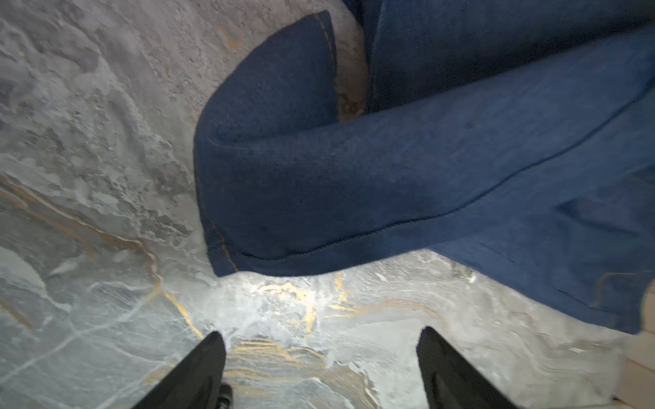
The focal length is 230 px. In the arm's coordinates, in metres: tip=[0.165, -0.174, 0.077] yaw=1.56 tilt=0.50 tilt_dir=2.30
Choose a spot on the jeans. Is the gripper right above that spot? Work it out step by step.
Jeans: pixel (492, 164)
Going straight down, the gripper lands at: (286, 276)
Error right in the image: about 0.048 m
Error up in the image: about 0.067 m
Image right, in the arm's axes = (cos(yaw), sin(yaw)) = (cos(1.56), sin(1.56)) = (0.011, 1.000)
Image up, in the arm's axes = (-sin(yaw), cos(yaw)) = (-1.000, 0.011)
Move = error right * image right + error up * image up = 0.048 * (0.011, 1.000) + 0.067 * (-1.000, 0.011) = (-0.066, 0.049) m
Goal = tip + move = (0.165, -0.174) + (-0.066, 0.049) = (0.099, -0.125) m
Length of the move = sqrt((-0.066)^2 + 0.049^2) = 0.082 m
Lined up (within 0.02 m)? 0.082 >= 0.02, so no
